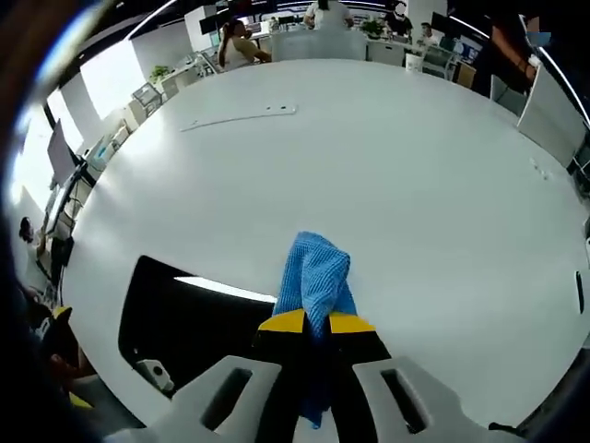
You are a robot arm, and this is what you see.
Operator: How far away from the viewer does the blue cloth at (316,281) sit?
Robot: Roughly 0.099 metres.
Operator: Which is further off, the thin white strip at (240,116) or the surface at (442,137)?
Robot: The thin white strip at (240,116).
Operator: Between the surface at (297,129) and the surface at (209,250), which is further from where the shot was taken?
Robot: The surface at (297,129).
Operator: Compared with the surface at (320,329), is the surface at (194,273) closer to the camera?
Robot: No.
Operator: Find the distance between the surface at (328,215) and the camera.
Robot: Roughly 0.207 metres.
